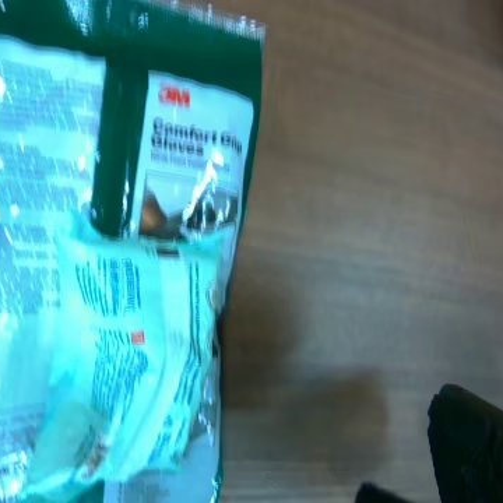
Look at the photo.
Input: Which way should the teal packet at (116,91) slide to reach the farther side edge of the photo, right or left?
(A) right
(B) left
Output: A
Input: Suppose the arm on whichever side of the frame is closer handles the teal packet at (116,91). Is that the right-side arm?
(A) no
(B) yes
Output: A
